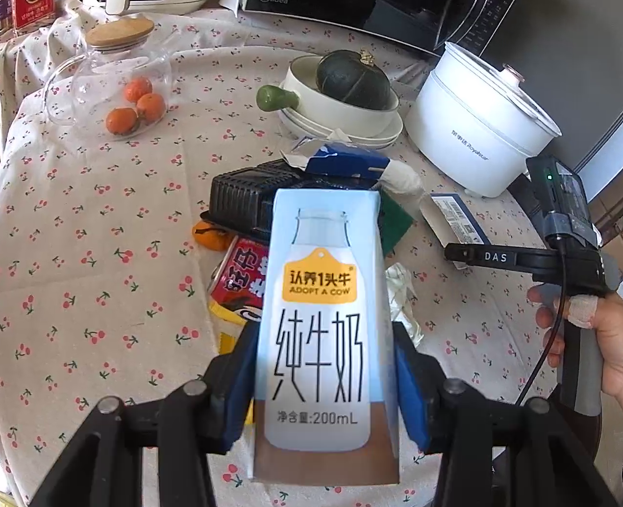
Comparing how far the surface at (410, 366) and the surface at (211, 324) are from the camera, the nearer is the surface at (410, 366).
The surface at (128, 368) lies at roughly 18.1 cm from the camera.
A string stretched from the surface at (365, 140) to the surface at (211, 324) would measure 25.3 cm.
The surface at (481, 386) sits 24.0 cm from the camera.
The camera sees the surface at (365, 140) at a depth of 32.5 cm.
